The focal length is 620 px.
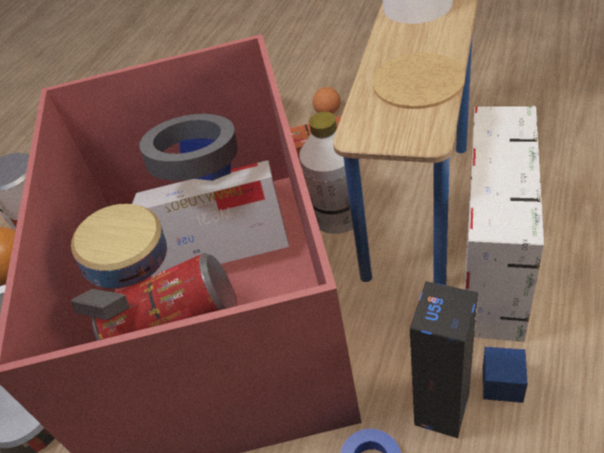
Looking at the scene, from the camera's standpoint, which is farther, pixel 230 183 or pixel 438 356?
pixel 230 183

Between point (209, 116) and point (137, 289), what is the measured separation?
0.241m

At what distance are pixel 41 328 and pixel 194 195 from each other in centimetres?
23.7

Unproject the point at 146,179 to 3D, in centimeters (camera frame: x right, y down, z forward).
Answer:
(-20.7, -6.2, 82.2)

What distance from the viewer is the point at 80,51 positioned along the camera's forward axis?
1.216m

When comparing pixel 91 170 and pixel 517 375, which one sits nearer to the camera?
pixel 517 375

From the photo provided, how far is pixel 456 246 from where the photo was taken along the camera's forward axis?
0.742 meters

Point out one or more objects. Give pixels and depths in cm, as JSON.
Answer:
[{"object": "block", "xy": [100, 304], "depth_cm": 53.6}, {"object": "ball", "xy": [326, 100], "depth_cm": 92.1}, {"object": "box", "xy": [442, 356], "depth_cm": 49.1}, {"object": "can", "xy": [120, 246], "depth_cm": 56.9}]

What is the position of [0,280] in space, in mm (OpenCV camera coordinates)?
(-377, 68, 771)

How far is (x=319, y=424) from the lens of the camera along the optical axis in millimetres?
597

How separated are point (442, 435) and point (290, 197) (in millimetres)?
375

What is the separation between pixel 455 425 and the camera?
1.863 ft

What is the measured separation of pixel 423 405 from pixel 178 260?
0.332 m

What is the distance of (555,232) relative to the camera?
734mm

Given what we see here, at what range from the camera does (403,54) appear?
25.31 inches

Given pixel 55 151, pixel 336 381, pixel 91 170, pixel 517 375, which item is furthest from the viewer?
pixel 91 170

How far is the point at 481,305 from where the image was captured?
24.12 inches

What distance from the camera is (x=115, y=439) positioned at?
0.545 m
